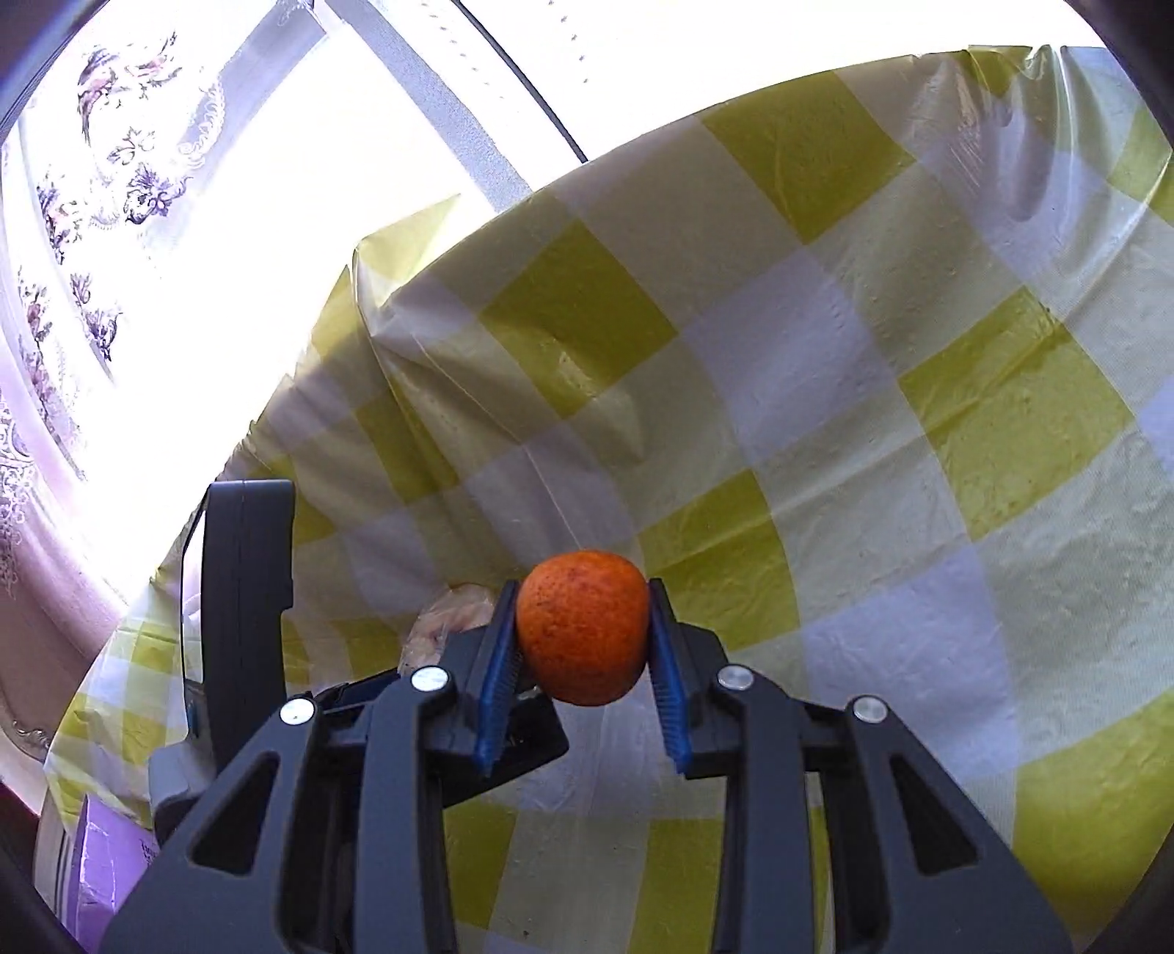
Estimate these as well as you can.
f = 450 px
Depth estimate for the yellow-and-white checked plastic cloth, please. about 12.1 centimeters
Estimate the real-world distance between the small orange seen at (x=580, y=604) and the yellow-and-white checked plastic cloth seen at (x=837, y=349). about 10.8 centimeters
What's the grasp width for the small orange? about 3.0 centimeters
